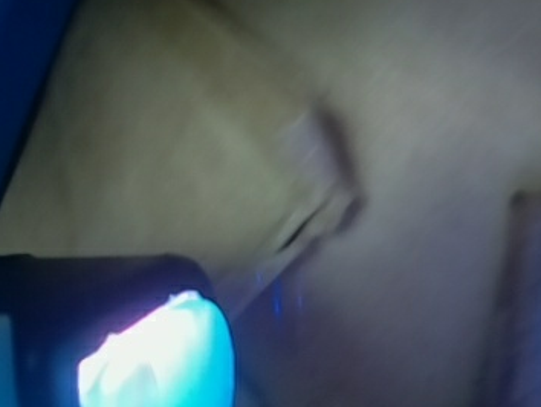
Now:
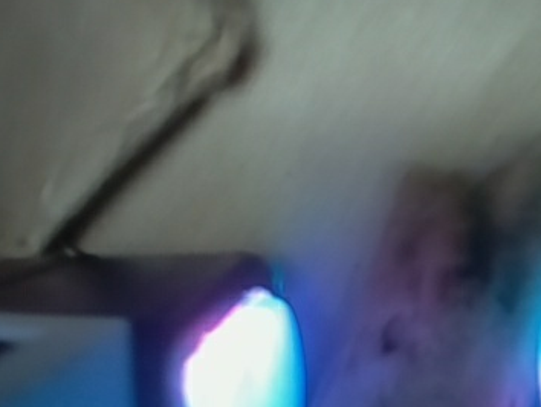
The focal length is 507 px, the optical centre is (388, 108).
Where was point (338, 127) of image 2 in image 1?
[419, 267]
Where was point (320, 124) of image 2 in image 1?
[405, 263]
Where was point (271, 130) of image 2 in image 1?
[367, 267]
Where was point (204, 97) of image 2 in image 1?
[316, 245]
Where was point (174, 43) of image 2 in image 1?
[294, 197]
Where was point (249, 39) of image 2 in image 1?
[351, 195]
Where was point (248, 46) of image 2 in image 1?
[350, 201]
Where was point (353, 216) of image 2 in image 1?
[431, 336]
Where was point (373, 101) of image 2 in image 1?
[447, 247]
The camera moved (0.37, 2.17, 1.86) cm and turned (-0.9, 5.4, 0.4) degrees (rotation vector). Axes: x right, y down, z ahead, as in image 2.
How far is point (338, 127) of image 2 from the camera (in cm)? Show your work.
Same point in image 1: (419, 267)
Lens distortion: small
Without the rotation = (419, 267) rotated by (0.9, -5.4, -0.4) degrees = (372, 258)
Parallax in y = 258 - 127 = 131 px
Pixels from centre = 258 - 108 = 150 px
Depth = (focal length × move down - pixels from centre × move ahead) / parallax = (507 × 2.17 - 150 × 1.86) / 131 = (1100.19 - 279) / 131 = 821.19 / 131 = 6.3 cm
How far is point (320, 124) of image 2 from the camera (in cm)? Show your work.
Same point in image 1: (405, 263)
Lens distortion: small
Without the rotation = (405, 263) rotated by (0.9, -5.4, -0.4) degrees = (358, 255)
Parallax in y = 255 - 124 = 131 px
Pixels from centre = 255 - 108 = 147 px
Depth = (focal length × move down - pixels from centre × move ahead) / parallax = (507 × 2.17 - 147 × 1.86) / 131 = (1100.19 - 273.42) / 131 = 826.77 / 131 = 6.3 cm
